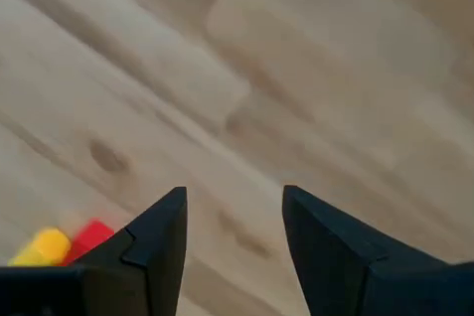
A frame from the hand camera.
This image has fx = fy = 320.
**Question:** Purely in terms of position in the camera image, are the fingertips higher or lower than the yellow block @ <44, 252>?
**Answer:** In the camera image, the fingertips appear higher than the yellow block @ <44, 252>.

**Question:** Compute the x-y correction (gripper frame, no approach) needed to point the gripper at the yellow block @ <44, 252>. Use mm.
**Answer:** To line the gripper up with the yellow block @ <44, 252> in its own frame, it should move 141 mm to the left and 115 mm down.

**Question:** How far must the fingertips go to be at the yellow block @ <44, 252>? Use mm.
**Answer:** Roughly 213 mm.

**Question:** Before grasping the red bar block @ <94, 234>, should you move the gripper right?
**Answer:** no

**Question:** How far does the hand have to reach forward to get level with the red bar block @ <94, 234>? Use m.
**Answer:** It's 0.120 m.

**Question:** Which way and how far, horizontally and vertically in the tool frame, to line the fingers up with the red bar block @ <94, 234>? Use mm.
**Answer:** Move 101 mm to the left and 102 mm down.

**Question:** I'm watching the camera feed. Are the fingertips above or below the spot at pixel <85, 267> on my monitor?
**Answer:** The fingertips appear above the spot at pixel <85, 267> in the photo.

